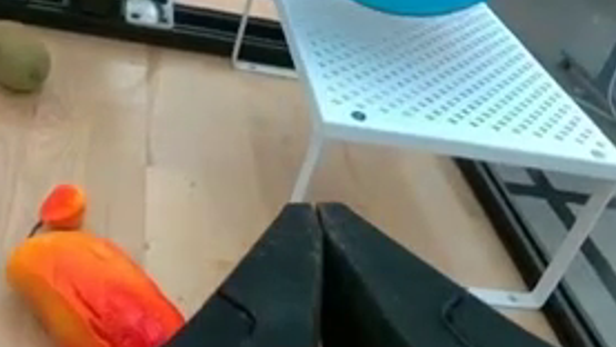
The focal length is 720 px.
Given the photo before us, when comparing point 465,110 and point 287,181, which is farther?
point 287,181

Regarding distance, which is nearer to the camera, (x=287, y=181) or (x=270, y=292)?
(x=270, y=292)

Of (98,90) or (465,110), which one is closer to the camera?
(465,110)

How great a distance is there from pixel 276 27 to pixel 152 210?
33.6cm

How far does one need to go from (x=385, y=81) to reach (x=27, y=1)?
392 mm

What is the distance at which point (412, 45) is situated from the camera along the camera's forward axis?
556mm

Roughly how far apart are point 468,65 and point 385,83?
9.8 cm

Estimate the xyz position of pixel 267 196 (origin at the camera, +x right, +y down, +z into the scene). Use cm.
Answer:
(-3.3, 1.8, 58.2)

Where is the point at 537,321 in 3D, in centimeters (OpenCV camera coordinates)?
(16.6, 10.7, 55.7)

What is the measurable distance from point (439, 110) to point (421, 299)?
418mm

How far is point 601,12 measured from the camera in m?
4.088

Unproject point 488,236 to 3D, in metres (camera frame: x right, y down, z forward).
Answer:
(0.150, 0.052, 0.631)

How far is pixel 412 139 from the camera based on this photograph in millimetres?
449

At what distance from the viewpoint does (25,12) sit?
26.81 inches

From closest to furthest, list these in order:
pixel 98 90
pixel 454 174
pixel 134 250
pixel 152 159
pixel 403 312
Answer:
pixel 403 312, pixel 134 250, pixel 152 159, pixel 98 90, pixel 454 174

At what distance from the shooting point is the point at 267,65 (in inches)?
30.13

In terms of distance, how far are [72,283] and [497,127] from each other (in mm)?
285

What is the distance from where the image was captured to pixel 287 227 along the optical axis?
96 mm

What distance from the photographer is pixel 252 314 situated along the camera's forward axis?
70mm

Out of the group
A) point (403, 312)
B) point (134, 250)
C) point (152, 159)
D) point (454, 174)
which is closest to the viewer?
point (403, 312)

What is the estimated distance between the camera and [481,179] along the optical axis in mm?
677

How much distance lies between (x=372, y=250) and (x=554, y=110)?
480 mm

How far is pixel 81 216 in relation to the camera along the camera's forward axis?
0.483 metres
